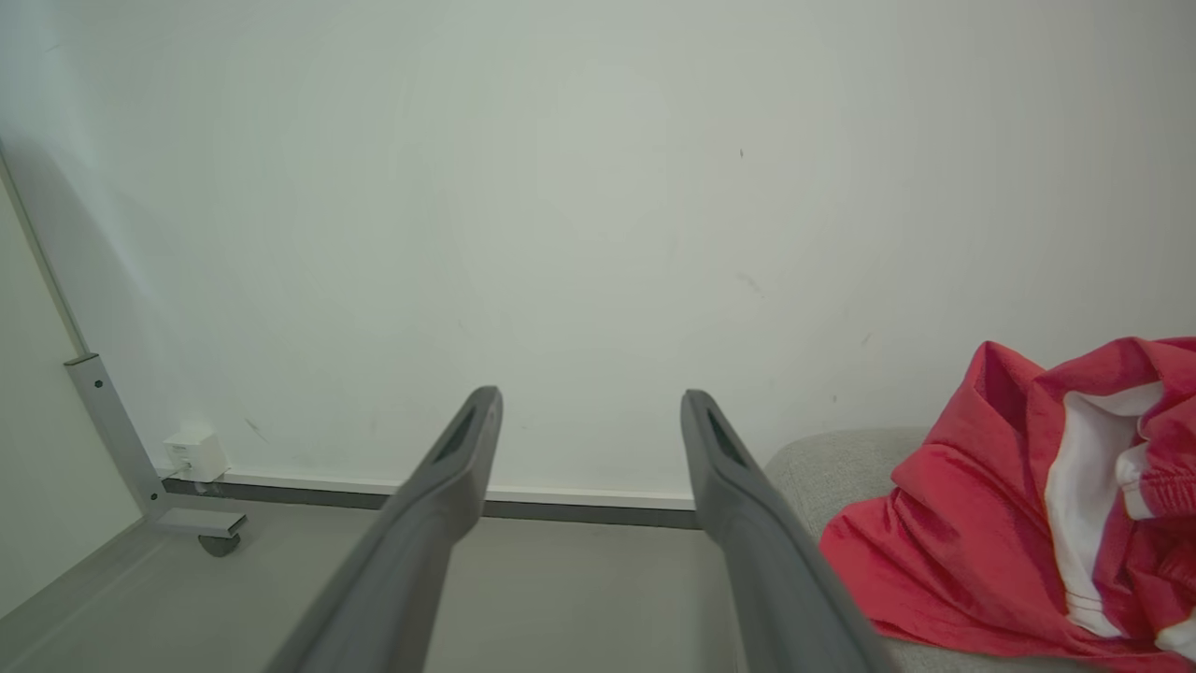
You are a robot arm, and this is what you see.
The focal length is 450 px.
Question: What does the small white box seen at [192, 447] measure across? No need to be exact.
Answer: Looks like 0.09 meters.

